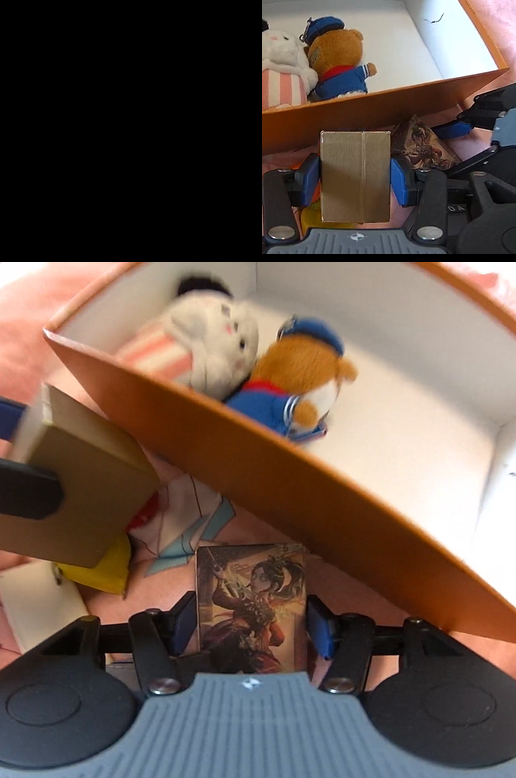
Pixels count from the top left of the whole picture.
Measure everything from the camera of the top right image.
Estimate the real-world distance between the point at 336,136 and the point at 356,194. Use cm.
About 3.6 centimeters
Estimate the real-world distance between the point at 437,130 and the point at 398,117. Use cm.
About 4.6 centimeters
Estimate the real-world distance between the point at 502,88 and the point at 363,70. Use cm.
About 14.0 centimeters
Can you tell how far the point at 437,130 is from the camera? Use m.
About 0.273 meters
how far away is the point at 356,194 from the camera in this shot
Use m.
About 0.140 meters
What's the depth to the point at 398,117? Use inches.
About 11.2 inches
